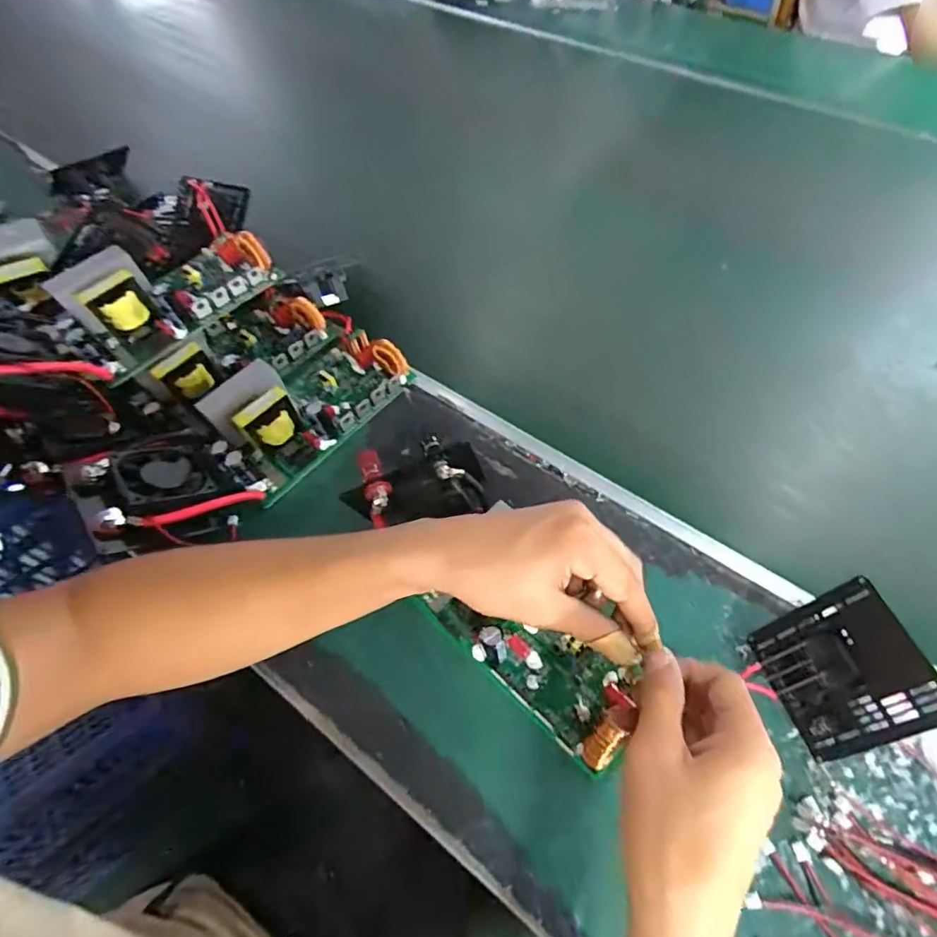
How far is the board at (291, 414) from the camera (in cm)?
50.9
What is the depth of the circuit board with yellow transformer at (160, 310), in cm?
51.5
